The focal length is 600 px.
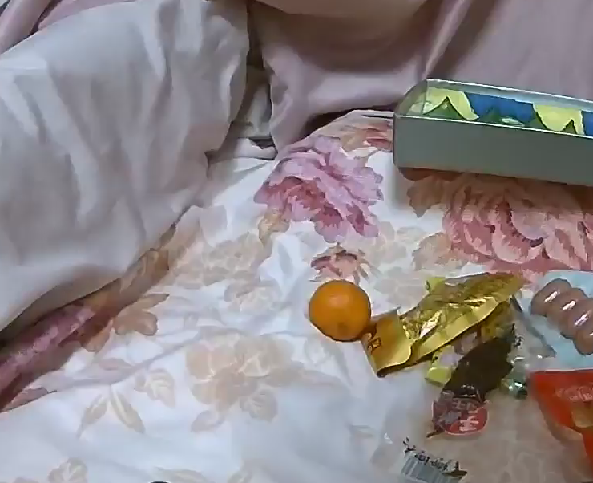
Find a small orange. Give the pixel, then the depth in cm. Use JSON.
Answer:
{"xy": [340, 312], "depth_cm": 34.1}

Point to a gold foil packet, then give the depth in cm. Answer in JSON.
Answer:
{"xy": [447, 312], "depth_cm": 33.9}

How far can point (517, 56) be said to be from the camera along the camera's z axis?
68.9 centimetres

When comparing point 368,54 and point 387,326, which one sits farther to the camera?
point 368,54

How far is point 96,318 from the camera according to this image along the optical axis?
36.6 cm

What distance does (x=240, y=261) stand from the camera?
45.1 centimetres

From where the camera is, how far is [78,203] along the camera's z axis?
34.9 cm

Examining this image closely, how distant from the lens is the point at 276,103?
23.43 inches

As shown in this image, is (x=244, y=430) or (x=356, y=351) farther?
(x=356, y=351)

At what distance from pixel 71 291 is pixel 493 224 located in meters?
0.303

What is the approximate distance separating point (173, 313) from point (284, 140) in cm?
26.8

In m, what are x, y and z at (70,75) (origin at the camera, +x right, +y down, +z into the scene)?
(-0.144, -0.108, 0.351)

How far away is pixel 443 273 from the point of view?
422 mm

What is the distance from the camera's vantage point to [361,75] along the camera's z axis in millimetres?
629

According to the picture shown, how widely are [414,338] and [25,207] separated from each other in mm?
232

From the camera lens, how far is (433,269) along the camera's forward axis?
0.427 m

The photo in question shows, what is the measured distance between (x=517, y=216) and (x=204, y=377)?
0.871ft

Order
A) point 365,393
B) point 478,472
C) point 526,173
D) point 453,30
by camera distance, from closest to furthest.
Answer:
point 478,472, point 365,393, point 526,173, point 453,30

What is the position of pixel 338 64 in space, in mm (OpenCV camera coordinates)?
(40, -187, 611)
